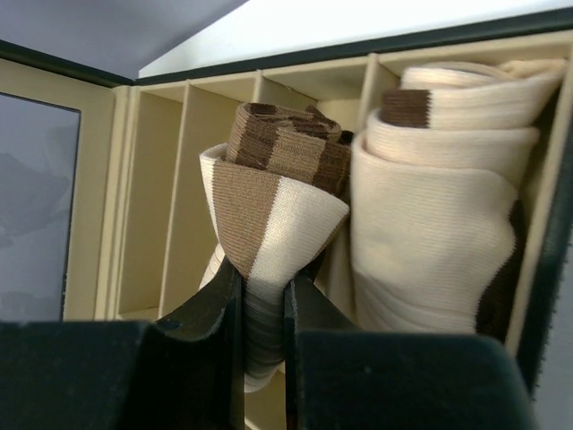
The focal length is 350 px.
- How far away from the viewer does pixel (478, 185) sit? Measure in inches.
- About 3.8 in from the camera.
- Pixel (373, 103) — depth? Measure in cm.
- I'd estimate 12.5 cm.
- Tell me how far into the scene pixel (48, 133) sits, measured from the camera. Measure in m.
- About 0.247 m from the camera.
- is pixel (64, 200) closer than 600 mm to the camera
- Yes
